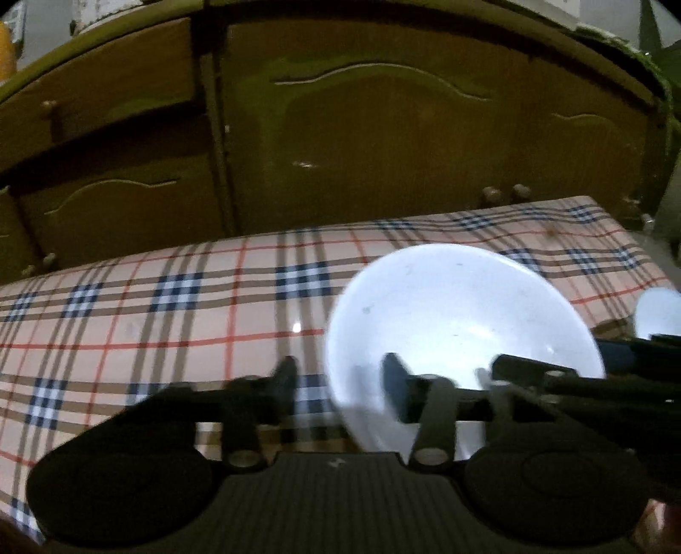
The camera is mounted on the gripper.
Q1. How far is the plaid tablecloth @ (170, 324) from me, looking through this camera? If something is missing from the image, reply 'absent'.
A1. That's 207 millimeters.

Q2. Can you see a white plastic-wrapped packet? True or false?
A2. False

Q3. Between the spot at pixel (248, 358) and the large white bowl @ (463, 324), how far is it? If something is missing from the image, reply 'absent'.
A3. Around 138 millimeters, point to point.

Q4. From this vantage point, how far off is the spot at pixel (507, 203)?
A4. Approximately 422 millimeters.

